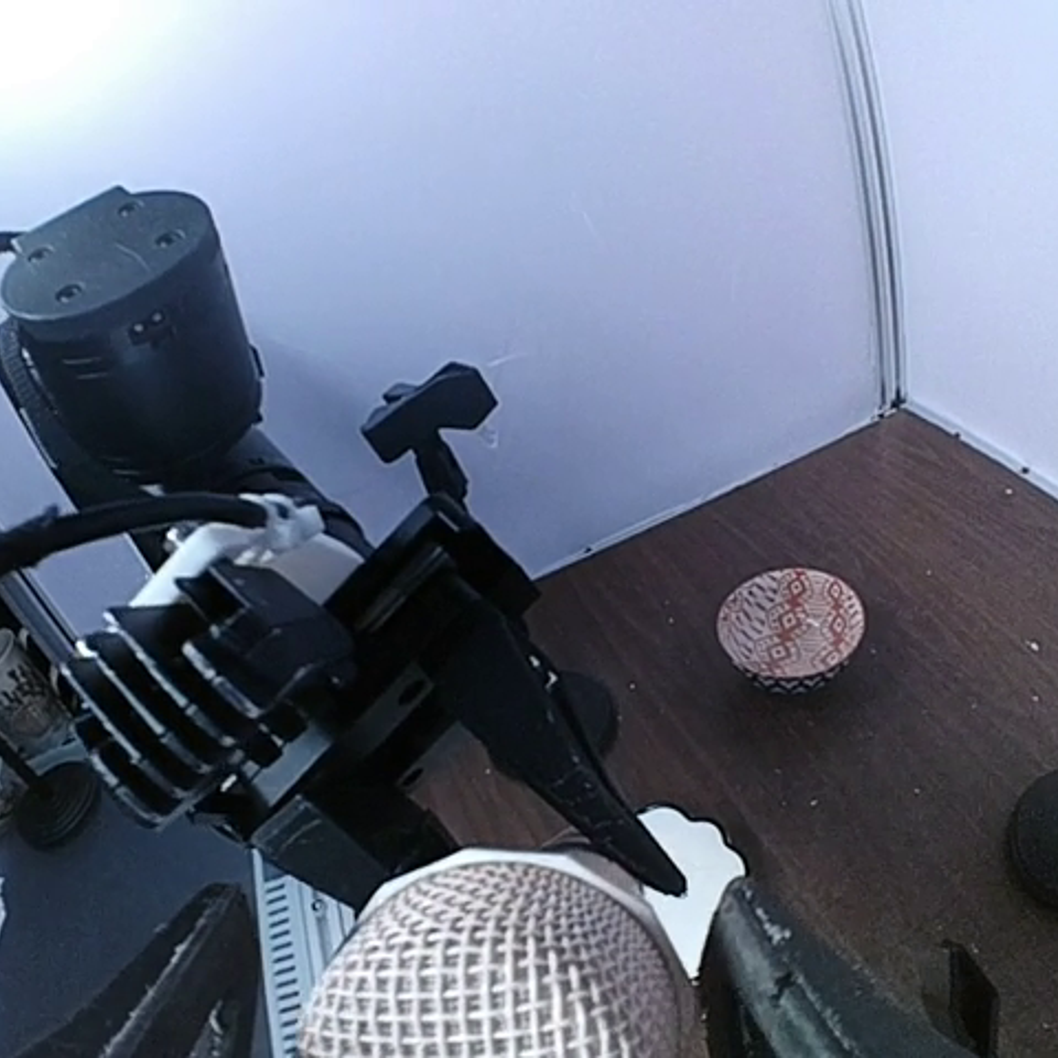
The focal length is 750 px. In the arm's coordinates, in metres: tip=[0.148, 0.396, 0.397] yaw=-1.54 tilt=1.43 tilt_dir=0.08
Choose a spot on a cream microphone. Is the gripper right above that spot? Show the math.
Cream microphone: pixel (490, 953)
Going straight down, the gripper lands at: (477, 923)
Gap right in the image ~ 0.008 m
Gap up in the image ~ -0.015 m
Image right, in the arm's axes = (cos(yaw), sin(yaw)) = (cos(-1.54), sin(-1.54)) = (0.031, -1.000)
Image up, in the arm's axes = (-sin(yaw), cos(yaw)) = (1.000, 0.031)
Move = gap right * image right + gap up * image up = 0.008 * (0.031, -1.000) + (-0.015) * (1.000, 0.031) = (-0.015, -0.008) m
New position = tip + move = (0.148, 0.396) + (-0.015, -0.008) = (0.133, 0.388) m
Length of the move = sqrt((-0.015)**2 + (-0.008)**2) = 0.017 m
Lined up (within 0.02 m)? 0.017 < 0.02, so yes
